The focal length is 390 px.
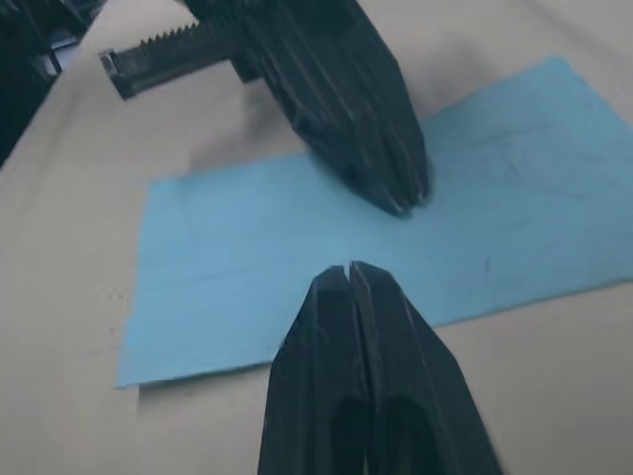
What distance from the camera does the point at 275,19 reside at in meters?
0.109

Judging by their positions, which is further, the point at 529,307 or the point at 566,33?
the point at 566,33

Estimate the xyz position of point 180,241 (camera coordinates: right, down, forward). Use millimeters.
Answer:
(-42, 2, 118)

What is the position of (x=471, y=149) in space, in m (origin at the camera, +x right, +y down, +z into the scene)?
(0.047, -0.026, 0.118)

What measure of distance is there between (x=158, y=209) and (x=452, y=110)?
105 mm

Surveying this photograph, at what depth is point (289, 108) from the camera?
0.371ft

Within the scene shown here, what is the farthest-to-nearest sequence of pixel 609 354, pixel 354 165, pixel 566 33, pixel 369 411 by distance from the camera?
pixel 566 33 > pixel 354 165 > pixel 609 354 > pixel 369 411

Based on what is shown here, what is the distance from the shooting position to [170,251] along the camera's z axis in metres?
0.117

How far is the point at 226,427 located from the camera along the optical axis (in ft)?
0.275

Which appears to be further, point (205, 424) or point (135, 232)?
point (135, 232)

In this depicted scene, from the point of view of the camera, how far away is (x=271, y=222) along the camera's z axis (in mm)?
116

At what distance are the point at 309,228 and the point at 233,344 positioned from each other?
38 millimetres

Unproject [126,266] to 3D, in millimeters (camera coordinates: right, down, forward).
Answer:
(-58, 10, 117)

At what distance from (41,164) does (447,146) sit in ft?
0.538

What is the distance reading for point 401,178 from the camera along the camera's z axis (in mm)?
106

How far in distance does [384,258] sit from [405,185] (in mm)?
21

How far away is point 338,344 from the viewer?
0.213 ft

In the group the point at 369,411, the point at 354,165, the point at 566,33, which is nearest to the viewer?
the point at 369,411

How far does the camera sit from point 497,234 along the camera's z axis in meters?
0.100

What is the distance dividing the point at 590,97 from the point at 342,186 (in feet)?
0.278

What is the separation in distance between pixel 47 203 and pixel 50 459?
95mm

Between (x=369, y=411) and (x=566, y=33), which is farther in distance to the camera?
(x=566, y=33)

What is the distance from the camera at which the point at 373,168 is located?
105 mm
